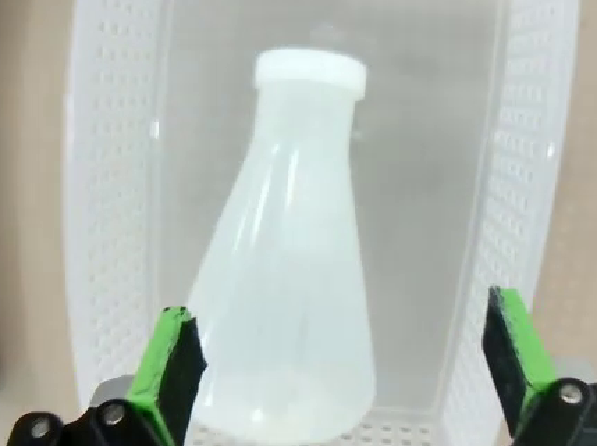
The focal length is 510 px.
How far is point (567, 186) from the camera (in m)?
0.270
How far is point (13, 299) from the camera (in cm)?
30.9
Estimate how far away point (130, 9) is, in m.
0.231
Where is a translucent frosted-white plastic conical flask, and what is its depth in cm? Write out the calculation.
Pixel: (279, 295)
Opposite edges: (207, 249), (357, 244)
Size in the image = sqrt((357 - 207)**2 + (249 - 244)**2) = 150 px
Physical size ~ 6.8 cm
Depth = focal length * physical size / size in the image = 510 * 6.8 / 150 = 23.1 cm
